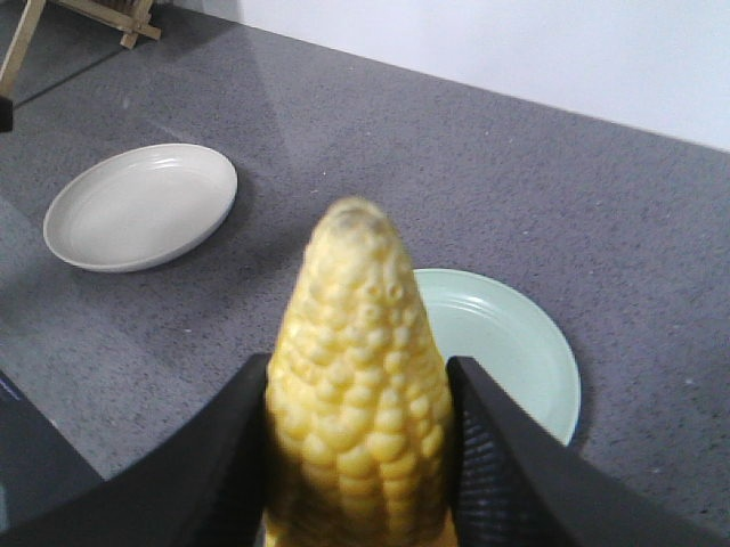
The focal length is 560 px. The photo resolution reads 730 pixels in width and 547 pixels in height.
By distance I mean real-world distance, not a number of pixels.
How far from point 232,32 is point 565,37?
1.810ft

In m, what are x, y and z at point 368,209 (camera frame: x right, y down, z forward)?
(0.001, -0.008, 0.097)

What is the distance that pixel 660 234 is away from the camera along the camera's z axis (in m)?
0.508

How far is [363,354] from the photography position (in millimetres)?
92

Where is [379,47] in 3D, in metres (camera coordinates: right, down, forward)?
(0.020, -0.290, 0.793)

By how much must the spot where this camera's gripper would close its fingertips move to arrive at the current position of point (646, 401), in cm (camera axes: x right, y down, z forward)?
(19.7, 7.4, 27.8)

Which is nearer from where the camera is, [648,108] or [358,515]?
[358,515]

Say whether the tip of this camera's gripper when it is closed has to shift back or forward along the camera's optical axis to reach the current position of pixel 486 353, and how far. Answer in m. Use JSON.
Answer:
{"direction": "forward", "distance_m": 0.313}

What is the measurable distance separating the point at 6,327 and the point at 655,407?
55.3 centimetres

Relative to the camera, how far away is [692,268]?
1.566ft

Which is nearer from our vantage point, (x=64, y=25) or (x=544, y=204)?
(x=544, y=204)

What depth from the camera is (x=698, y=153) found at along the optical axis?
0.580 metres

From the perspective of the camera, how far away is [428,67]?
0.761m

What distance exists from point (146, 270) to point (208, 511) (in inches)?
20.90

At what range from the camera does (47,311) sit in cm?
53.6

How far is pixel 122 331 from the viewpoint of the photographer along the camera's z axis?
50.7 cm

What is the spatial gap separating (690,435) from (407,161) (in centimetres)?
37.9

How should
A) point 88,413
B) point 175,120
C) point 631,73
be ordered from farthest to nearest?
point 175,120, point 631,73, point 88,413

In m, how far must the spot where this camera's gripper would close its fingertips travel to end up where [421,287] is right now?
0.357

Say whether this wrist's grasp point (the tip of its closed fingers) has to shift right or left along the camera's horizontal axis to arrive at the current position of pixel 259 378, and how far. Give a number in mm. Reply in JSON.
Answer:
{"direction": "left", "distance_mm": 19}

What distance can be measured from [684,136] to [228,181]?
1.596ft

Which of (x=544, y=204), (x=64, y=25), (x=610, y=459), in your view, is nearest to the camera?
(x=610, y=459)

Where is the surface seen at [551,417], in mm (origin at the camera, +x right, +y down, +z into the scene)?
(127, 112, 386)

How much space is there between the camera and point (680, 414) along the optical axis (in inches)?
15.35

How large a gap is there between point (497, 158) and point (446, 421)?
546 millimetres

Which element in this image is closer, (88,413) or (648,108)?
(88,413)

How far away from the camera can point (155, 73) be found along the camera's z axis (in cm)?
86.2
